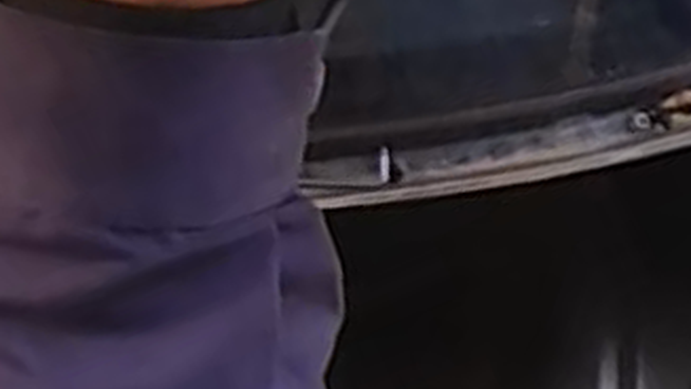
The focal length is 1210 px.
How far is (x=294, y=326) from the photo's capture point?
310 mm

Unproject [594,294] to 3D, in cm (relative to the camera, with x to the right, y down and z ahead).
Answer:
(29.9, 12.0, 146.6)

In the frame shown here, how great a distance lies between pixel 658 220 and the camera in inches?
56.07

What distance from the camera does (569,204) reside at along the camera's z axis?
1.481 meters

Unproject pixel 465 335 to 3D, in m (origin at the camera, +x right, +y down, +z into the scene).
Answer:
(0.153, 0.179, 1.555)

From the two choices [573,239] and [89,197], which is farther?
[573,239]

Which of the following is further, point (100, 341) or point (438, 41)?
point (438, 41)

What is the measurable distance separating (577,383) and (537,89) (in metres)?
0.724

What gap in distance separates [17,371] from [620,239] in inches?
48.36

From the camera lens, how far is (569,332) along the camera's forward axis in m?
1.482

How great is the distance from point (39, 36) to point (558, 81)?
56.0cm

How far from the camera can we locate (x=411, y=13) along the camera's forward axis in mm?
745

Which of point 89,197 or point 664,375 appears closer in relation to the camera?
point 89,197

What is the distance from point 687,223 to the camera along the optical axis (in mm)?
1406

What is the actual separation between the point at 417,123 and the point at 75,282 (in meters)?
0.507

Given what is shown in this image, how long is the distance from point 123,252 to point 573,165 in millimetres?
565

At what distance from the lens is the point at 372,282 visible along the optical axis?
1.519 metres

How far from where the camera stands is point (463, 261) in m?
1.527

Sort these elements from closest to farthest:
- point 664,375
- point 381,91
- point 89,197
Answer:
point 89,197, point 381,91, point 664,375

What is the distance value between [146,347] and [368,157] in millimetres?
508

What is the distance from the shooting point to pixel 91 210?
0.272 meters

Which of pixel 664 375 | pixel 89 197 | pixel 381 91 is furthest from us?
pixel 664 375

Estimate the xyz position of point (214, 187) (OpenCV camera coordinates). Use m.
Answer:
(-0.030, -0.002, 0.278)
